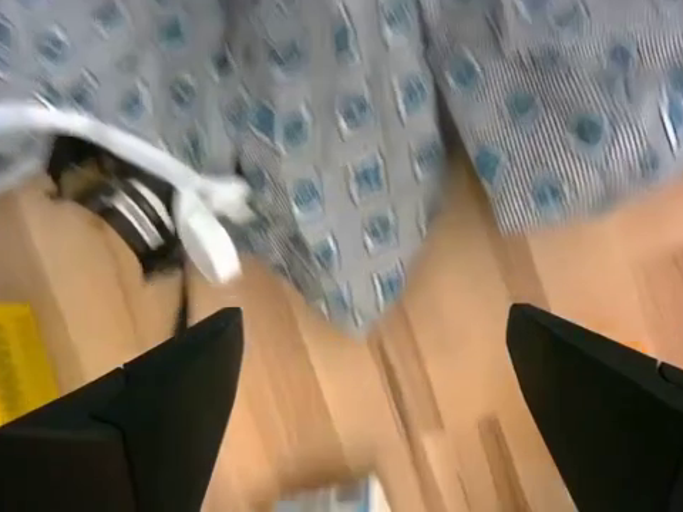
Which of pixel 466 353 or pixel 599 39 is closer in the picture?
pixel 599 39

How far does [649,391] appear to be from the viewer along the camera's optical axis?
6.5cm

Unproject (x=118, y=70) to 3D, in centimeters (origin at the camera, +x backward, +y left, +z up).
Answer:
(-22.1, 10.7, 8.9)

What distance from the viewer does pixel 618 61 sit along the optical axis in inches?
7.63

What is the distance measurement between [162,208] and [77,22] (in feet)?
0.32

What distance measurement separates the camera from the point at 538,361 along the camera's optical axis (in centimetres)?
9.3

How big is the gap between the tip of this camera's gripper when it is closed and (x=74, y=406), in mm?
67

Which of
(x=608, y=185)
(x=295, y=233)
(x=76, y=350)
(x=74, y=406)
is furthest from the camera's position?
(x=76, y=350)

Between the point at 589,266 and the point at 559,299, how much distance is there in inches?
0.89

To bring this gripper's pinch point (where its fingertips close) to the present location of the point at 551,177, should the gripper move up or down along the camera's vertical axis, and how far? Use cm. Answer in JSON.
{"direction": "up", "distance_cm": 4.9}

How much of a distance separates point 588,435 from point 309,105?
157 millimetres

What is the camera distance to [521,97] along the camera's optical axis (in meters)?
0.19

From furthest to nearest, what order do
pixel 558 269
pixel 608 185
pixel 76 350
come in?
pixel 76 350 > pixel 558 269 > pixel 608 185

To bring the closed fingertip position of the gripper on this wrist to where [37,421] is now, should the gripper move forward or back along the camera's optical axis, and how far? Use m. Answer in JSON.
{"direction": "back", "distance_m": 0.051}

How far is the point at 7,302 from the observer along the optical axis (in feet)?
0.91

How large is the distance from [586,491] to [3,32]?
0.28 m

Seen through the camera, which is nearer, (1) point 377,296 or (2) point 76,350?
(1) point 377,296

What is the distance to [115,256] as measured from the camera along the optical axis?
0.27 metres

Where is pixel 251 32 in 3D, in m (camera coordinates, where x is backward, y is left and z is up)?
(-0.208, 0.041, 0.101)

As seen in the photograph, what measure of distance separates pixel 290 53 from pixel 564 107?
110 millimetres

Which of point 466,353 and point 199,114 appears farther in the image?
point 466,353

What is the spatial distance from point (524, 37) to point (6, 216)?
293 millimetres

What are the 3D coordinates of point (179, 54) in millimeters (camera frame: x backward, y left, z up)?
(-219, 77, 96)

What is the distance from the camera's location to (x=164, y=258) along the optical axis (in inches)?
10.25

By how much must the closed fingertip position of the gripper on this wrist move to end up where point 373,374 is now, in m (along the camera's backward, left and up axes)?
(-0.148, -0.006, -0.047)

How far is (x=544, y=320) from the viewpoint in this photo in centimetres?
9.4

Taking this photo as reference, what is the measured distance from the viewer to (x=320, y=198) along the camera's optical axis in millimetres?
205
